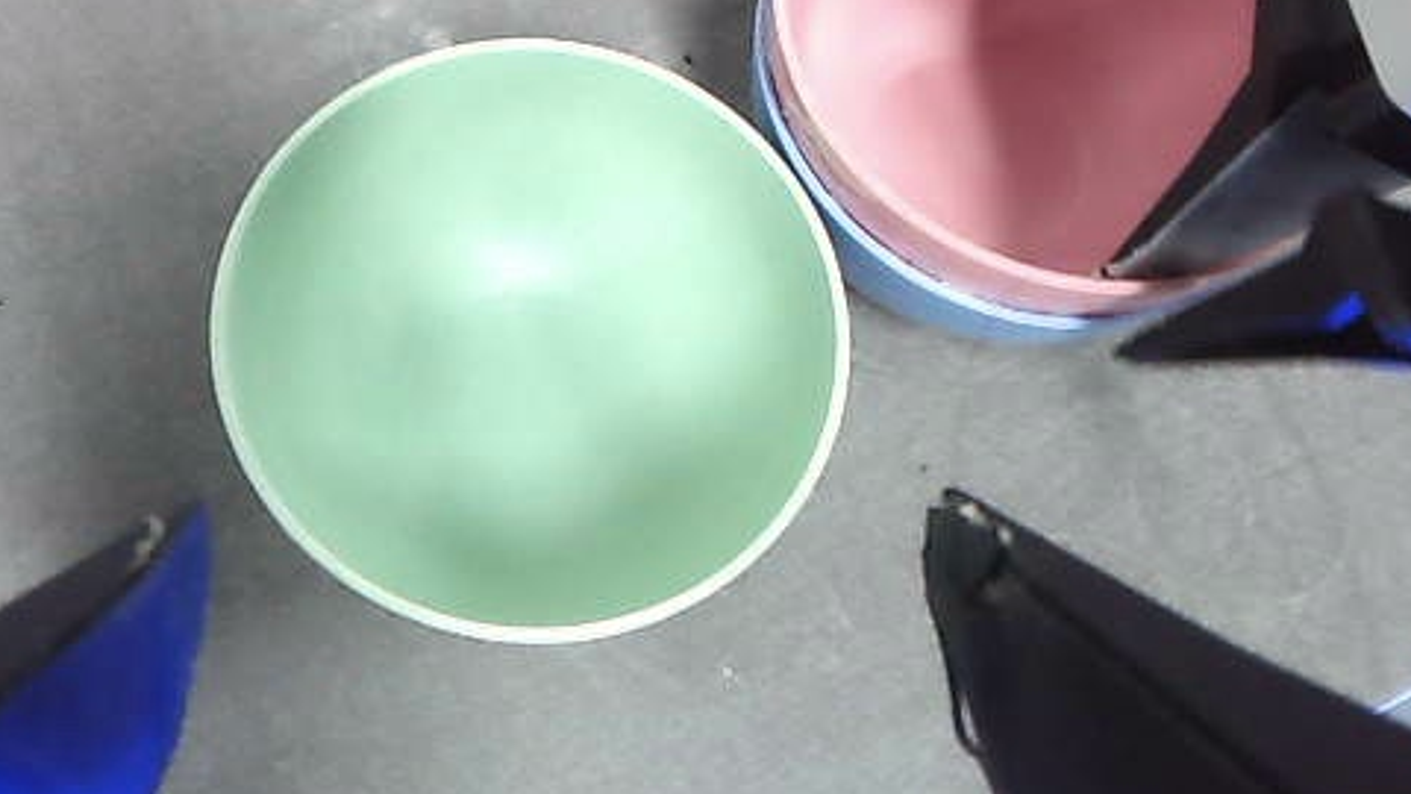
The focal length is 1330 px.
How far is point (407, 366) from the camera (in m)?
0.39
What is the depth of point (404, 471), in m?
0.36
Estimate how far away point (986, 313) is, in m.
0.34
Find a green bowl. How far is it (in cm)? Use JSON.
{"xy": [524, 345], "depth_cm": 39.5}
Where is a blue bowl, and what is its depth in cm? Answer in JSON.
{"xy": [903, 283], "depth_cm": 34.3}
